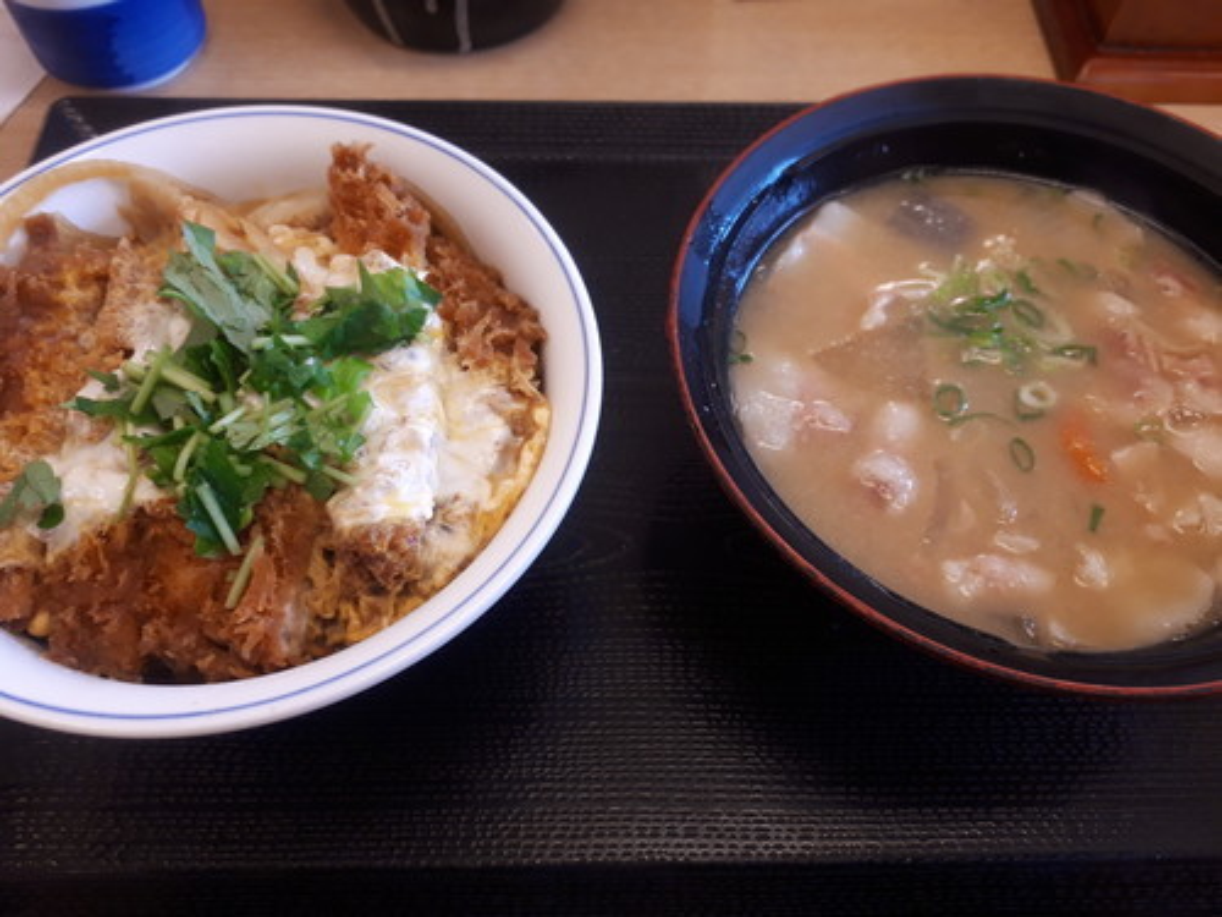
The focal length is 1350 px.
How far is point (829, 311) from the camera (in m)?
0.398
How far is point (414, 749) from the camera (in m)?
0.339
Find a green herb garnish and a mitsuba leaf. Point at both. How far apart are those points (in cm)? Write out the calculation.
Green herb garnish: at (255, 385), depth ≈ 33.6 cm
Mitsuba leaf: at (370, 314), depth ≈ 34.2 cm
Offset across the image ≈ 3.3 cm
Depth offset = 34.2 - 33.6 = 0.6 cm
Straight-line distance = sqrt(offset across the image^2 + depth offset^2) = sqrt(3.3^2 + 0.6^2) = 3.4 cm
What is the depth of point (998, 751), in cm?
34.0
